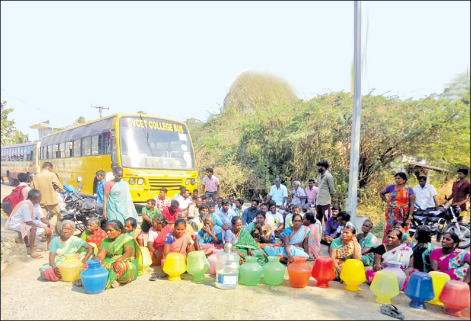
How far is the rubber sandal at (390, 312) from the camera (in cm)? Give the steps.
Edges: (380, 308), (404, 317)
Physical size ≈ 23.2 cm
Size in pixels = √((404 − 380)² + (317 − 308)²) = 26 px
Focal length ≈ 340 px
Distance from the camera = focal length × physical size / size in pixels = 340 × 23.2 / 26 = 303.4 cm
